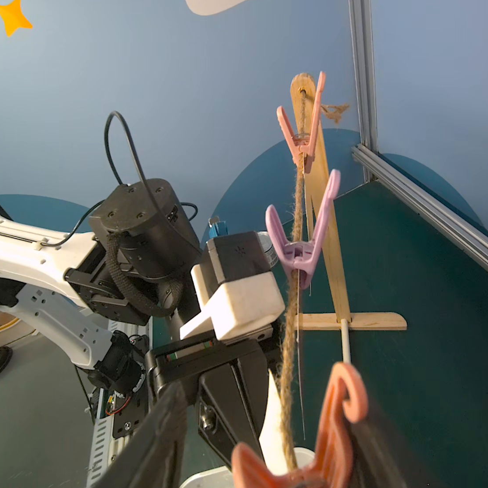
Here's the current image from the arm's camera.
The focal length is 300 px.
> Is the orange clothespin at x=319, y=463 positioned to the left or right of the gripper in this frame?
Right, I think.
